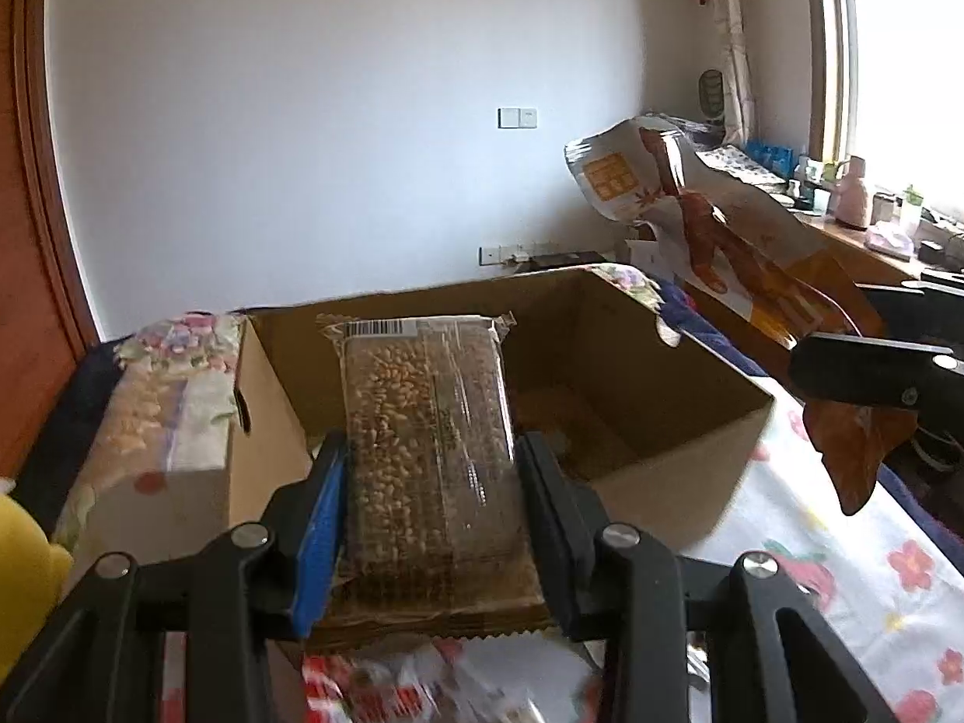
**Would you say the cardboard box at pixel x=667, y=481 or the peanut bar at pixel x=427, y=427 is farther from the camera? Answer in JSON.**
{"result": "cardboard box"}

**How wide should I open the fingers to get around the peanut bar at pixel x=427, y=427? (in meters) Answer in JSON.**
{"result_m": 0.036}

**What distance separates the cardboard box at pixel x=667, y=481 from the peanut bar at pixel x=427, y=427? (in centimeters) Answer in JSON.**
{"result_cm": 17.2}

